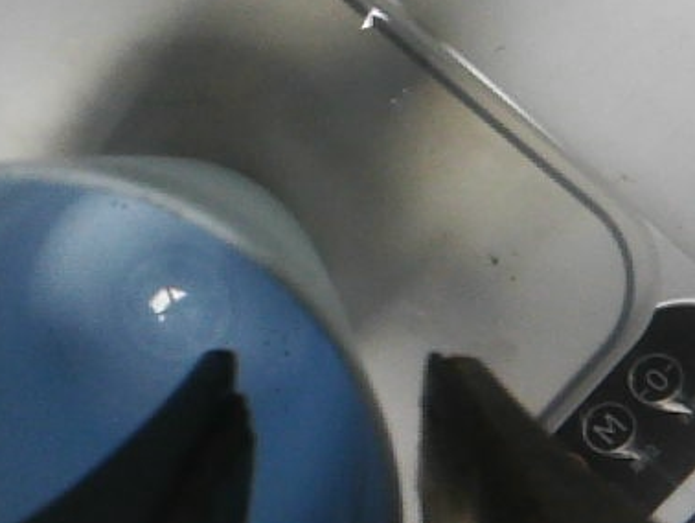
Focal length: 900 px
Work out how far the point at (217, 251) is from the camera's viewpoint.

181 mm.

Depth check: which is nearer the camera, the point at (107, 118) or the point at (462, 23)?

The point at (107, 118).

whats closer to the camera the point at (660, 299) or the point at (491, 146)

The point at (491, 146).

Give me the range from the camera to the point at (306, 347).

180 mm.

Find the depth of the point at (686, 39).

193 mm.

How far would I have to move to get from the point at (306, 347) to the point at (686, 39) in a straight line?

105 mm.

